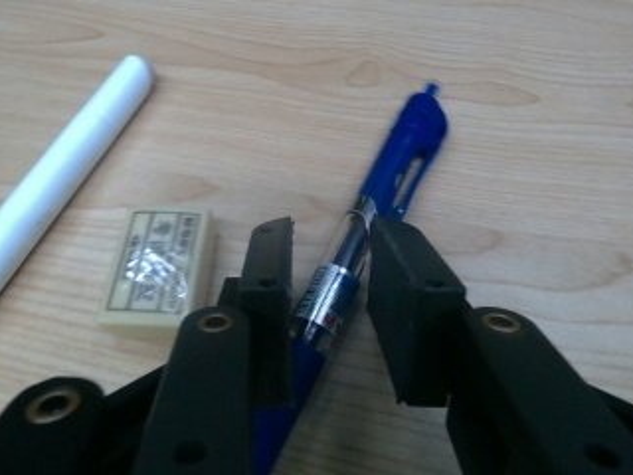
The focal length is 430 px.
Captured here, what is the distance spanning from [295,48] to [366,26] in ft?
0.099

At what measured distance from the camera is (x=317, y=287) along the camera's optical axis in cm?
9.5

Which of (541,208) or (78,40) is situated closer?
(541,208)

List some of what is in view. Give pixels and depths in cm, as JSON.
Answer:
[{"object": "blue pen", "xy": [406, 149], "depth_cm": 12.4}, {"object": "long white stick", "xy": [40, 189], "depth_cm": 11.5}, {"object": "small cream eraser", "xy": [159, 268], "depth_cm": 10.2}]

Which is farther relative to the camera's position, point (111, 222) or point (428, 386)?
point (111, 222)

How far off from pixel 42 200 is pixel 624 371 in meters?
0.154

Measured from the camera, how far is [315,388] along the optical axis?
10.1 centimetres

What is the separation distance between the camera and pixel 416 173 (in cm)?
12.8

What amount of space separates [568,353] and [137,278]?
105 millimetres

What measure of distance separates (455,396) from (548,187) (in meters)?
0.085

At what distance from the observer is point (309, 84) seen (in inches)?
5.95

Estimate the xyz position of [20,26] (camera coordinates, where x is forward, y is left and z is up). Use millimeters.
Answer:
(167, 121, 86)

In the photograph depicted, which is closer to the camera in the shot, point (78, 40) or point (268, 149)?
point (268, 149)

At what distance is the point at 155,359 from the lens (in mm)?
103

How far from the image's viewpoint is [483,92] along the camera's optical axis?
15.0cm

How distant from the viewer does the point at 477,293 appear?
11.3 cm

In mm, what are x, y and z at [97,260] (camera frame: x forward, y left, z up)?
(116, 61, -6)

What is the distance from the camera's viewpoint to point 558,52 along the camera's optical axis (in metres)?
0.160
